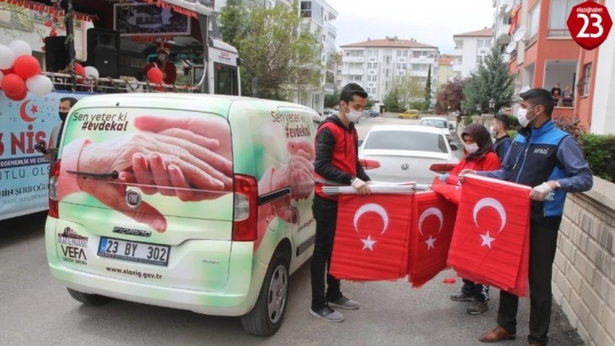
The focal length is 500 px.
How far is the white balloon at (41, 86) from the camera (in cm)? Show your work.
Endpoints: (25, 84), (53, 85)
Physical size ≈ 33.6 cm
Apparent size = √((53 - 25)² + (85 - 84)²) = 28 px
Depth = focal length × physical size / apparent size = 500 × 33.6 / 28 = 600.0 cm
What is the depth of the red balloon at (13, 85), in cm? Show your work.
Endpoints: (0, 87), (26, 87)
Physical size ≈ 31.8 cm
Apparent size = 26 - 0 = 26 px
Depth = focal length × physical size / apparent size = 500 × 31.8 / 26 = 611.5 cm
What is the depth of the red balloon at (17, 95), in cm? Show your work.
Endpoints: (5, 95), (27, 92)
Physical size ≈ 27.4 cm
Apparent size = √((27 - 5)² + (95 - 92)²) = 22 px
Depth = focal length × physical size / apparent size = 500 × 27.4 / 22 = 622.7 cm
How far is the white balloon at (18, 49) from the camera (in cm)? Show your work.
Endpoints: (8, 46), (30, 46)
Physical size ≈ 27.5 cm
Apparent size = 30 - 8 = 22 px
Depth = focal length × physical size / apparent size = 500 × 27.5 / 22 = 625.0 cm
